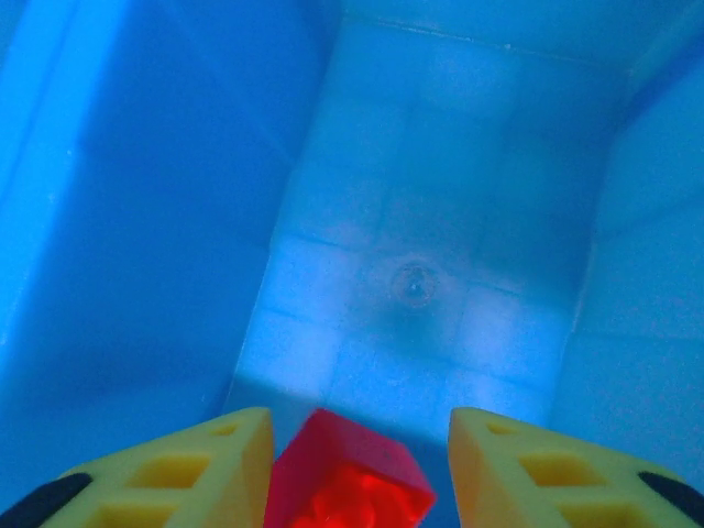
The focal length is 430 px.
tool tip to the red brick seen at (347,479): 1.5 centimeters
